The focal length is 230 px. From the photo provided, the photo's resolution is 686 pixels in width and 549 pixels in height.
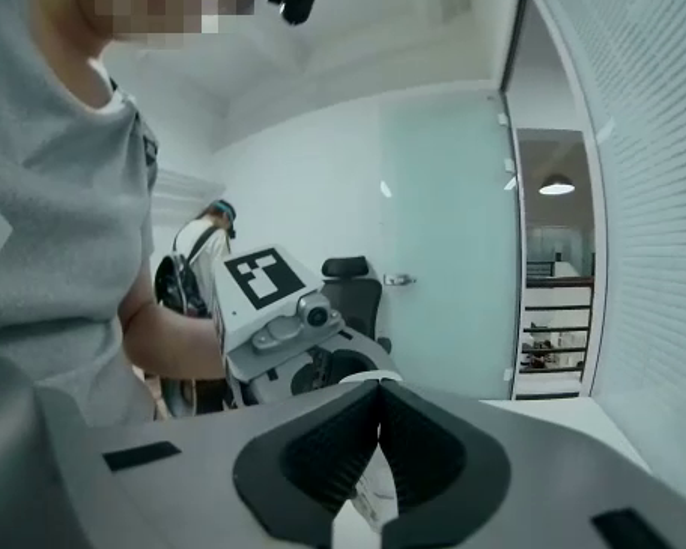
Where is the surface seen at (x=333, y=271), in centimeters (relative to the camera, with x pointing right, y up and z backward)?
(-7.3, 2.2, -169.0)

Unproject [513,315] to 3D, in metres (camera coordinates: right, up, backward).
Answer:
(1.092, -0.280, -1.204)

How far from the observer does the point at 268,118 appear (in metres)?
2.211

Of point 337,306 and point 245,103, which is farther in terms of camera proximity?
point 245,103

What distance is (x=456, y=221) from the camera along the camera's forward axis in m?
1.332

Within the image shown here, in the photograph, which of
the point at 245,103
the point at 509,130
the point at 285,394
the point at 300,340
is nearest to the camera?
the point at 285,394

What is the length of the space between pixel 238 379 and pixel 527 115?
2.141 meters

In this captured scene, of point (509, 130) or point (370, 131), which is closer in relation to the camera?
point (509, 130)

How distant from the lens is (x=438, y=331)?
1.453 meters

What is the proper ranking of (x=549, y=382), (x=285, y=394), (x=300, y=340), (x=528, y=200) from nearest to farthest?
(x=285, y=394), (x=300, y=340), (x=549, y=382), (x=528, y=200)

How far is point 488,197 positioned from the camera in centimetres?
121.7

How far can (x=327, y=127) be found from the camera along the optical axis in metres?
1.752

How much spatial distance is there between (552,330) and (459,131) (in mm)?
1744

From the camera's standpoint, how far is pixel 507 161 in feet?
3.695

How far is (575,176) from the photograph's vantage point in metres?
1.343

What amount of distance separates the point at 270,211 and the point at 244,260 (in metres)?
2.085

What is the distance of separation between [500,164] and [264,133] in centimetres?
223.5

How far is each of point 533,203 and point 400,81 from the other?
1637 millimetres

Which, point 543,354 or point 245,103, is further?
point 245,103

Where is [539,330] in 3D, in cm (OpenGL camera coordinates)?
(156.1, -48.1, -139.5)

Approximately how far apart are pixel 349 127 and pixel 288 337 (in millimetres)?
1931

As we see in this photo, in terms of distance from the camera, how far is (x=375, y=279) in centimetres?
163.6

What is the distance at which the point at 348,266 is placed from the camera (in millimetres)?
1661
